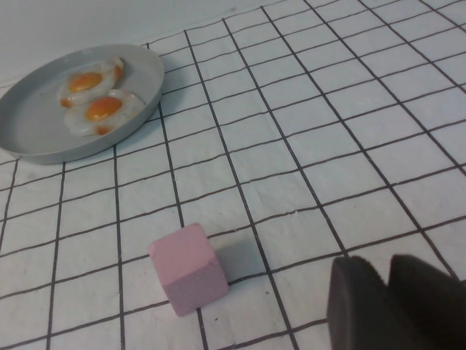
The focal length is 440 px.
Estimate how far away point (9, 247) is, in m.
0.34
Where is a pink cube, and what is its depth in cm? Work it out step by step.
Pixel: (188, 268)
Opposite edges: (171, 233), (205, 305)
Size in the image = sqrt((205 - 171)^2 + (305 - 233)^2) = 80 px
Real size: about 4.8 cm
Depth = focal length * real size / size in the image = 440 * 4.8 / 80 = 26.4 cm
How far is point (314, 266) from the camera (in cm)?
26.8
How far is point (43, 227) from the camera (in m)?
0.35
